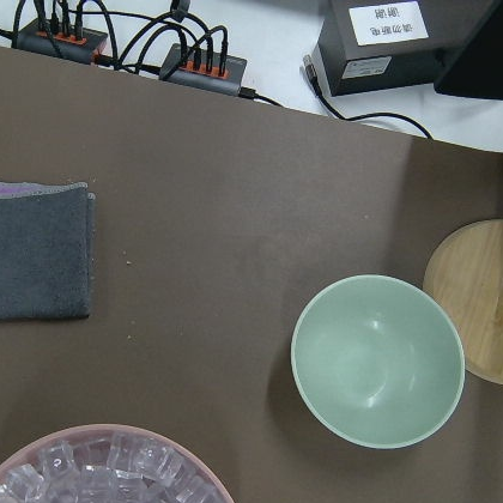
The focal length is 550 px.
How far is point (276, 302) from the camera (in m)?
0.496
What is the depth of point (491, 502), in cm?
45.5
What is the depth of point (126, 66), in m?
0.639
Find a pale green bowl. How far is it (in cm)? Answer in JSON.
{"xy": [377, 356], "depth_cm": 47.5}
